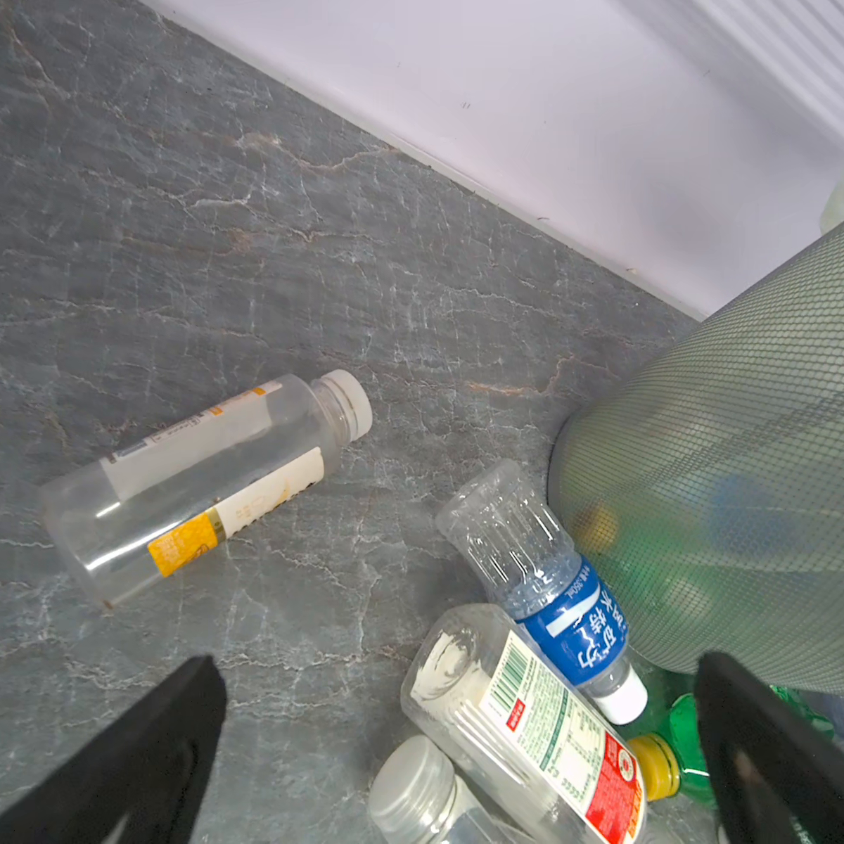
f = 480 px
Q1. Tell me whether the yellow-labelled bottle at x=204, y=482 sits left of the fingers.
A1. yes

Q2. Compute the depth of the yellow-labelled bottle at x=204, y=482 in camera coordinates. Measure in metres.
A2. 0.213 metres

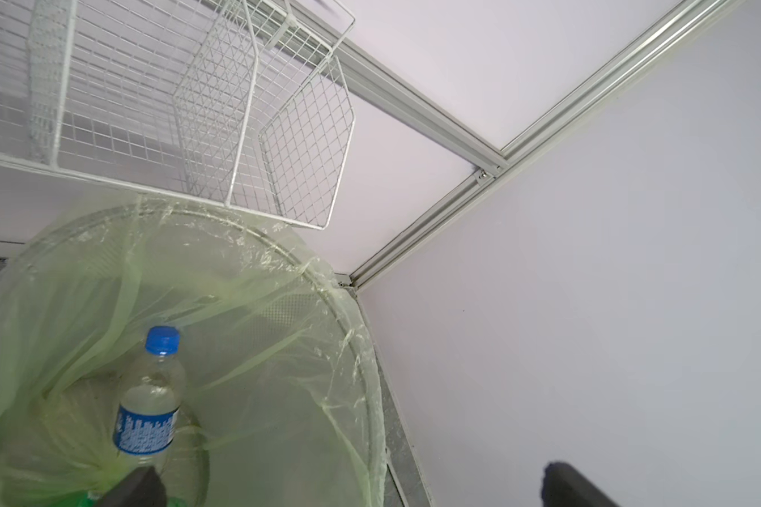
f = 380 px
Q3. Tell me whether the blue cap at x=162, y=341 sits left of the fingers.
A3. yes

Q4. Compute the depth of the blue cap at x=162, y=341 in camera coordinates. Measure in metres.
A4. 0.321 metres

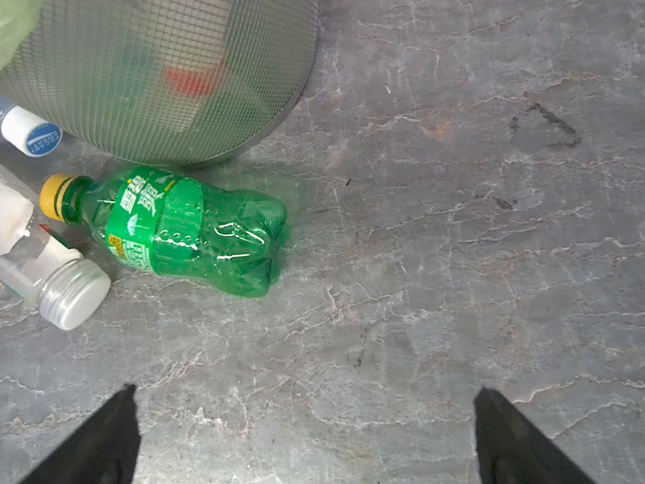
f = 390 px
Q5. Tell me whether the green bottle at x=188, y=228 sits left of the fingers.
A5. yes

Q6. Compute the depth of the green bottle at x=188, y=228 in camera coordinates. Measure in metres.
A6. 0.226 metres

